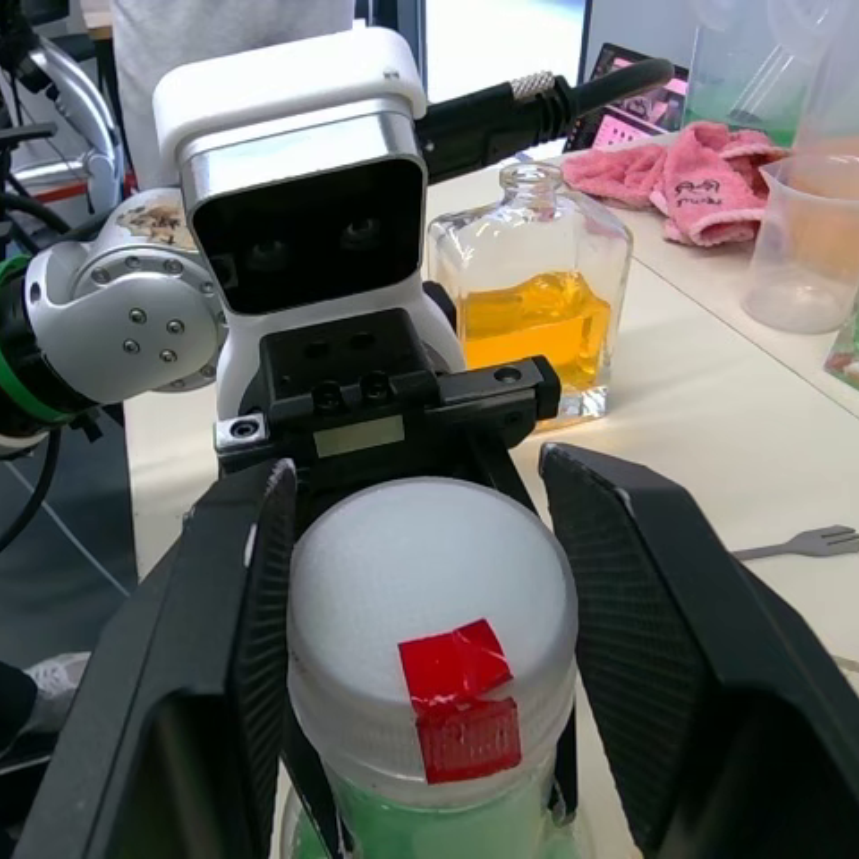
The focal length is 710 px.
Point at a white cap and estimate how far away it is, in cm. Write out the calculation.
Location: (426, 555)
Edge pixels: (432, 478), (432, 804)
Size in pixels = 804 − 478 = 326 px
Actual size ≈ 4.2 cm
Depth = focal length × actual size ÷ size in pixels = 710 × 4.2 ÷ 326 = 9.1 cm
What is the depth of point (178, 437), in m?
0.418
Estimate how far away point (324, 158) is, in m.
0.114
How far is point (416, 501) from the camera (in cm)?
9.9
